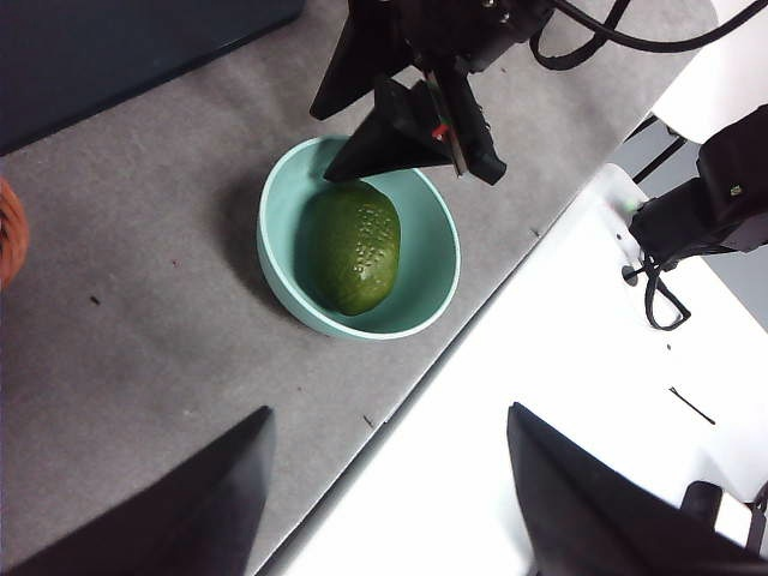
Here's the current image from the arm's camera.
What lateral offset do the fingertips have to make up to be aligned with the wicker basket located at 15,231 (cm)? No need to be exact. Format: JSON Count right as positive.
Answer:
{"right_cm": -14}
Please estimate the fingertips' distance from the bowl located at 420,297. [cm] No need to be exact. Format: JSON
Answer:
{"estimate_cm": 20}
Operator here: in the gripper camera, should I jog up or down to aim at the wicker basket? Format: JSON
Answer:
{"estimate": "up"}
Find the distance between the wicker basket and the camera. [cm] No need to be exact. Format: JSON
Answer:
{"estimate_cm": 21}
